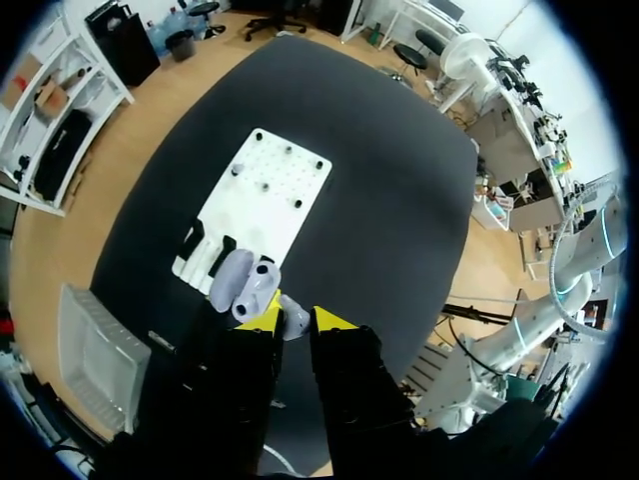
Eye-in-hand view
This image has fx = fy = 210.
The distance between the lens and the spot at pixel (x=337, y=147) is 37 centimeters.
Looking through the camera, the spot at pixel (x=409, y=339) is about 34 centimeters away.
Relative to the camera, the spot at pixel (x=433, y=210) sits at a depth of 39 centimeters.
